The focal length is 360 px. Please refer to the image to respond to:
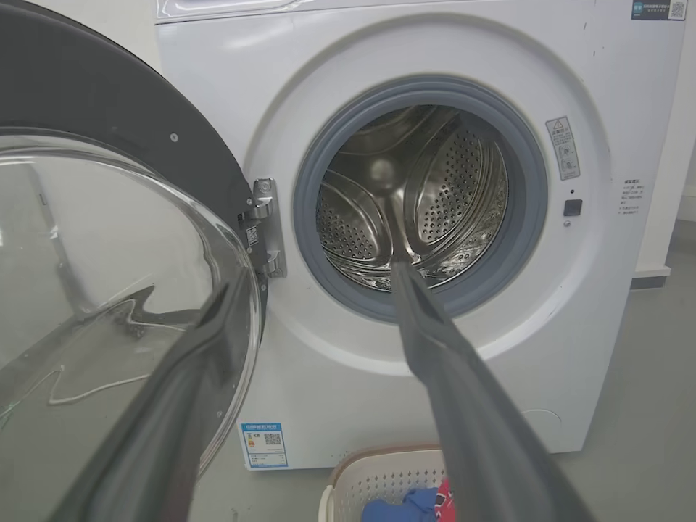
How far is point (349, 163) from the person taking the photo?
2.700ft

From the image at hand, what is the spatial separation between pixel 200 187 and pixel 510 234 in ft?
1.364

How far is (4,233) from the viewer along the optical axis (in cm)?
22.8

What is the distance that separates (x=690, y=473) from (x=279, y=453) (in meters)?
0.729

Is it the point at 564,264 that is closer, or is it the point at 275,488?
the point at 564,264

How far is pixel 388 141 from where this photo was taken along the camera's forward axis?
811 mm

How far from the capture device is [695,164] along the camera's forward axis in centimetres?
140.5

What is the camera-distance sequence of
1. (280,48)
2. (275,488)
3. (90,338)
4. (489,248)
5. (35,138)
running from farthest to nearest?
(275,488)
(489,248)
(280,48)
(90,338)
(35,138)

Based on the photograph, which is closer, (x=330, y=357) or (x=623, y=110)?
(x=623, y=110)

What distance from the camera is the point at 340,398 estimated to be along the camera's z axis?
0.576 meters

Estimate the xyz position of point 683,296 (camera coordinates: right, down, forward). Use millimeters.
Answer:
(1074, 116, 1127)

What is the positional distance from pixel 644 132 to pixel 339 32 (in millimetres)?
386

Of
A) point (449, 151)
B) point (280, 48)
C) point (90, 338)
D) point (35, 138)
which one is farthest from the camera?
point (449, 151)

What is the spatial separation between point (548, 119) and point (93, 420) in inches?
22.72

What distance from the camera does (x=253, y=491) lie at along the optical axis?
25.10 inches

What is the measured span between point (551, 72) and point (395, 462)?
0.570 meters

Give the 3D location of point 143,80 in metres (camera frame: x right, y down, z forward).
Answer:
(-0.169, -0.148, 0.278)

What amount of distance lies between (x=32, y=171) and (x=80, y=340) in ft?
0.451

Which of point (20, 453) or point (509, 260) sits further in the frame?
point (509, 260)

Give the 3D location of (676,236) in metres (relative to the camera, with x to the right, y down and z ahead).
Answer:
(1.316, -0.097, 1.409)

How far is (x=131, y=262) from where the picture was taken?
296 mm

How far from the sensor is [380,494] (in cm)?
55.1

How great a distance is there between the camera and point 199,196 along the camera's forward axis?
0.342 meters
